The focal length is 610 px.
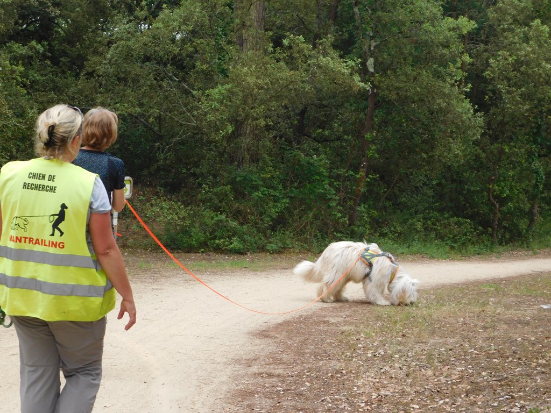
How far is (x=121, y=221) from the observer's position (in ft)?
60.0

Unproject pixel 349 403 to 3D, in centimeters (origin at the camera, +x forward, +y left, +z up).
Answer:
(504, -61, -161)

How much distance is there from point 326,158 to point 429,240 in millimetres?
4500

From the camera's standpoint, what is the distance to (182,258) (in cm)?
1488

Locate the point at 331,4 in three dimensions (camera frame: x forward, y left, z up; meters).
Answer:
(19.58, -1.79, 6.45)

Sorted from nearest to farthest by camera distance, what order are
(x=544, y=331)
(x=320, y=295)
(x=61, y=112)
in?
(x=61, y=112) < (x=544, y=331) < (x=320, y=295)

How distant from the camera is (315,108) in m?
20.7

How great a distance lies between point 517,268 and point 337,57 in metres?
7.30

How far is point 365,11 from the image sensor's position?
58.9 ft

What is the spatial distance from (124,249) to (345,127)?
9.02 meters

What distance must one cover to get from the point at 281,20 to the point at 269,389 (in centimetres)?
1590

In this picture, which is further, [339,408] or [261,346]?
[261,346]

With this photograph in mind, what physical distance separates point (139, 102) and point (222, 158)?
2863 millimetres

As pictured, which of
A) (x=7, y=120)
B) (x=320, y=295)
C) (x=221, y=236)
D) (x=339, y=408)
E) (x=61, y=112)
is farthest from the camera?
(x=221, y=236)

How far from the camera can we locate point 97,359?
3.17 m

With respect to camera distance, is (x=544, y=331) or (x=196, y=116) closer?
(x=544, y=331)

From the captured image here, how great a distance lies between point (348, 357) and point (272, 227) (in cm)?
1176

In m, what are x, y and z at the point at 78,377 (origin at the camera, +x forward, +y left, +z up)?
(3.12, 1.00, -0.87)

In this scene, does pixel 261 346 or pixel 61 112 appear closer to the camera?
pixel 61 112

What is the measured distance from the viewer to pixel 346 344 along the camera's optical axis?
6.88 m

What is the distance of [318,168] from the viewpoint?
19250 millimetres

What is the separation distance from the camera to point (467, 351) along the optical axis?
6.43m

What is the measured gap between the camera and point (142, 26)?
1702 centimetres
